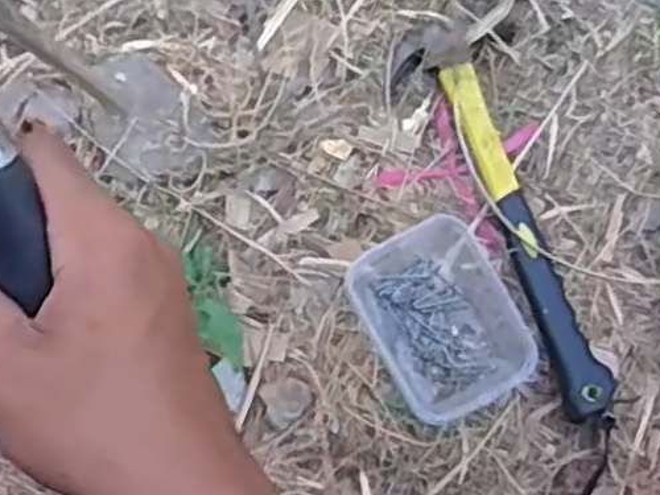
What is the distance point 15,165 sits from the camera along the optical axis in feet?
0.923

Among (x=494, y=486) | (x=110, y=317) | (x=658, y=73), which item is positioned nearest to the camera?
(x=110, y=317)

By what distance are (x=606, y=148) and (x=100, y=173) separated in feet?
1.060

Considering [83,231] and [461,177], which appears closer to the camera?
[83,231]

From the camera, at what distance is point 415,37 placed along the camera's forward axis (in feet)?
1.971

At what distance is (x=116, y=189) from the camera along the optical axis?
0.580 metres

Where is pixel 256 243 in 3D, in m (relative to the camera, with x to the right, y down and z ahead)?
(-0.046, -0.002, 0.582)

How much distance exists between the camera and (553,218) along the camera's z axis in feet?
1.929

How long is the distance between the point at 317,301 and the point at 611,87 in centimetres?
24.1

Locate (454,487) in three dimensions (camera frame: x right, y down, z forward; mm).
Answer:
(74, 143, 554)

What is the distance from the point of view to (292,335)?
1.877 feet

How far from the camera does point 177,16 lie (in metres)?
0.617

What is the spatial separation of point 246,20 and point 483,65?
15.8cm

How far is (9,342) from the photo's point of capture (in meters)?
0.275

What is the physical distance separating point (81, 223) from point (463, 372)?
33.2 cm

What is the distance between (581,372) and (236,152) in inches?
9.65

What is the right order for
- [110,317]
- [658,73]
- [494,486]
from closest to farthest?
[110,317] → [494,486] → [658,73]

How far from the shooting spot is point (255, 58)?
600 mm

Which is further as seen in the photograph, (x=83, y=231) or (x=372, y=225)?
(x=372, y=225)

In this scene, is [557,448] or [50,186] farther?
[557,448]

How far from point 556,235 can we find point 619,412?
115 mm

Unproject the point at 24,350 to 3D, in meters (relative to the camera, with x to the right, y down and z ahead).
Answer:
(-0.088, 0.030, 0.272)

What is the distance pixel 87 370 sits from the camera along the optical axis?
10.64 inches
